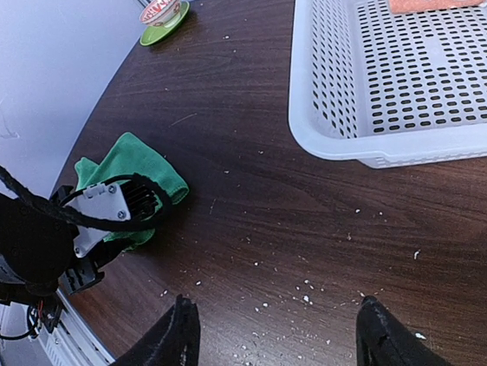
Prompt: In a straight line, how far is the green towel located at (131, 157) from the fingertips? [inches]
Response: 14.6 inches

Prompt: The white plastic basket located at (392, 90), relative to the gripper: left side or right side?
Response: Right

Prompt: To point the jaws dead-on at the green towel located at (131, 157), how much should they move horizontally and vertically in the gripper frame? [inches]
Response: Left 8.1 inches, down 2.9 inches

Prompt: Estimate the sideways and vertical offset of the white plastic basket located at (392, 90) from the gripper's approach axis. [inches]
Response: Right 5.1 inches, up 1.3 inches

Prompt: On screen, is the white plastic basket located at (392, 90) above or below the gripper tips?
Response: Above

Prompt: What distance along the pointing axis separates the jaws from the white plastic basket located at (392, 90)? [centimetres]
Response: 23.5 centimetres

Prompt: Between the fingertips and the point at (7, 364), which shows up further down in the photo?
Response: The point at (7, 364)

